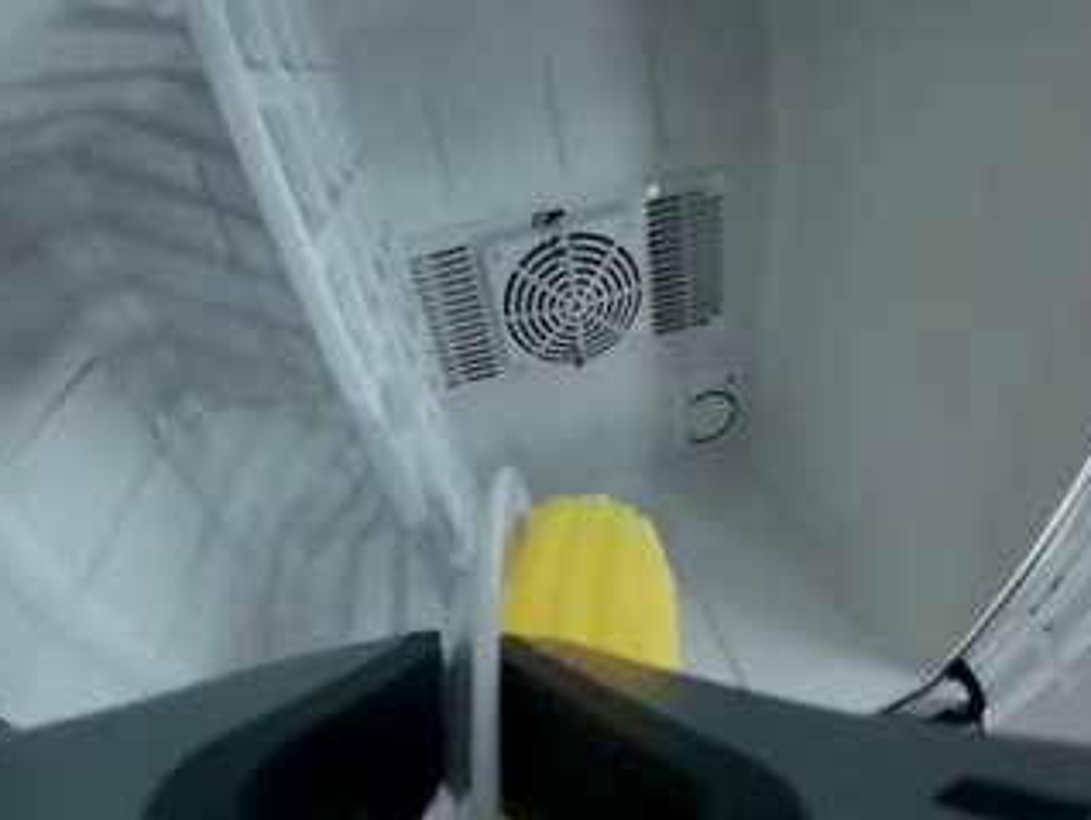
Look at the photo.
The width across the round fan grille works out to 8.2 cm.
